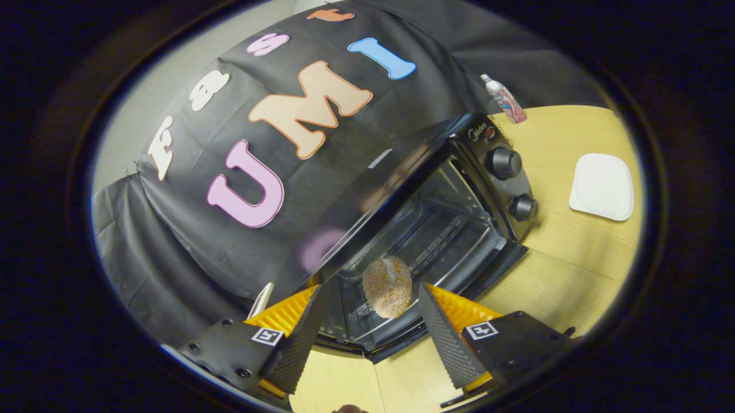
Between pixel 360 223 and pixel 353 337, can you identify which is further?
pixel 353 337

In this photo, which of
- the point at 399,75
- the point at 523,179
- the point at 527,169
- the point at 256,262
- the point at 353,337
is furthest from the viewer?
the point at 256,262

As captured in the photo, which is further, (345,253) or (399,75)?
(399,75)

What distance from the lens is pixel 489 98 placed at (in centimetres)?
60.4

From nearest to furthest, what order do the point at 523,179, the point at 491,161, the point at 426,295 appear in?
1. the point at 426,295
2. the point at 491,161
3. the point at 523,179

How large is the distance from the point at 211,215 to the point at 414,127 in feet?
2.837

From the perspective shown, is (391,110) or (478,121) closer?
(478,121)

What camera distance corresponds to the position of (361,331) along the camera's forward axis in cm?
20.8

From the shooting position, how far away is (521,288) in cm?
16.5

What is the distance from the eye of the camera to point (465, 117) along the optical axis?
14.2 centimetres

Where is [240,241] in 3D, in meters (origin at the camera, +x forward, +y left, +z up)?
(0.593, 0.507, -0.120)

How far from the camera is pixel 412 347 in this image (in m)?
0.215

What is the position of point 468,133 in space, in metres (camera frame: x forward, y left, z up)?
(0.131, -0.083, 0.079)

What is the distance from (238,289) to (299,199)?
588 mm

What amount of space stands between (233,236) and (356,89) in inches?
29.90

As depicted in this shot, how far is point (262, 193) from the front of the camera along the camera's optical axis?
0.561m

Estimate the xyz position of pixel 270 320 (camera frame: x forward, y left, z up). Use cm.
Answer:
(7.9, 5.8, -7.0)

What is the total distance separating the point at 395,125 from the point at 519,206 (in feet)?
1.766

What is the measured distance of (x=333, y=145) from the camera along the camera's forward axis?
1.828ft

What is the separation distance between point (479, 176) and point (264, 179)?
612 mm

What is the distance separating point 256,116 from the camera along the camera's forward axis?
46.0cm

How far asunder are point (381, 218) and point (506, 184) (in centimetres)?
13.8

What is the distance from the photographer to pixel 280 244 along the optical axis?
0.631 metres
